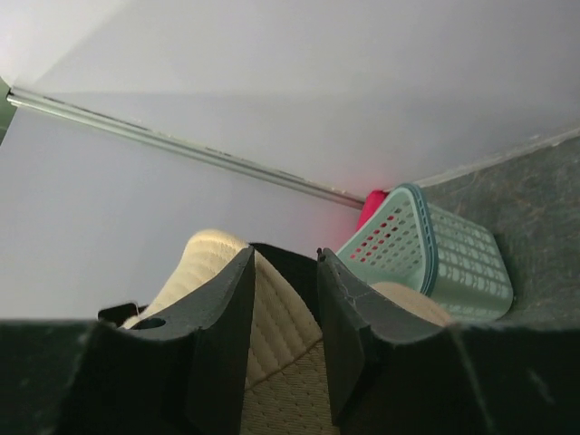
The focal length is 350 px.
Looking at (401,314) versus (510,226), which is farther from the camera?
(510,226)

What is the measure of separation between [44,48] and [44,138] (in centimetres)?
29.1

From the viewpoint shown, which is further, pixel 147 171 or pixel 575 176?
pixel 147 171

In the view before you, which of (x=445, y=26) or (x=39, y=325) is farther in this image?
(x=445, y=26)

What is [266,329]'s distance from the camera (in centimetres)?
13.4

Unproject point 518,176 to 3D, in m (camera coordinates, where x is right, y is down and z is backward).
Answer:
(0.359, -0.067, -0.549)

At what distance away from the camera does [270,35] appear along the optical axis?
0.444 meters

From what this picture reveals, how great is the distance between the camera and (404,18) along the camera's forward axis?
0.373 m

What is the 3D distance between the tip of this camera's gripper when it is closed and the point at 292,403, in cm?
5.5

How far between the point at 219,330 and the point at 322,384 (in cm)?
7.6

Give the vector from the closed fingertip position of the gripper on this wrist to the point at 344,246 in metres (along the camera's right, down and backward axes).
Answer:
(0.106, 0.035, -0.525)

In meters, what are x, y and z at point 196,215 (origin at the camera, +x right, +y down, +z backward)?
(-0.242, -0.009, -0.915)

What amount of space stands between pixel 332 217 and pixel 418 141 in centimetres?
45.1

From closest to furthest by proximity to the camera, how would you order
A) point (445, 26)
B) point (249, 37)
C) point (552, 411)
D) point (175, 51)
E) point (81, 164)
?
point (552, 411) < point (445, 26) < point (249, 37) < point (175, 51) < point (81, 164)

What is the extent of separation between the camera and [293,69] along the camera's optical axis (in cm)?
50.1

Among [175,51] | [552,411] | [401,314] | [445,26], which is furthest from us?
[175,51]

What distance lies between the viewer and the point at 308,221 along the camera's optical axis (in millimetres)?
1011

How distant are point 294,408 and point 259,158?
799 mm

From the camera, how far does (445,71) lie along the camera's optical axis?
43.3 centimetres

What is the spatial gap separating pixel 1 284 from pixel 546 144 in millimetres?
1061

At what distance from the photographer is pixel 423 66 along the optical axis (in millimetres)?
435

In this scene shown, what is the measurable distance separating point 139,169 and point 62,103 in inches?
8.76

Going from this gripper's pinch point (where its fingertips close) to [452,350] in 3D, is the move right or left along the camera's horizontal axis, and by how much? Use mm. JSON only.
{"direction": "right", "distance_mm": 18}

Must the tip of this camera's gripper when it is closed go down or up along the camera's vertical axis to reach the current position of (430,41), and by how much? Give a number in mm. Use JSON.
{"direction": "up", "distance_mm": 216}

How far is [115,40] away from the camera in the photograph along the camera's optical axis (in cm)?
53.4

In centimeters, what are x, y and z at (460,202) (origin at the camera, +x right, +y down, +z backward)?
(31.9, -3.0, -65.8)

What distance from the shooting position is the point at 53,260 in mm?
797
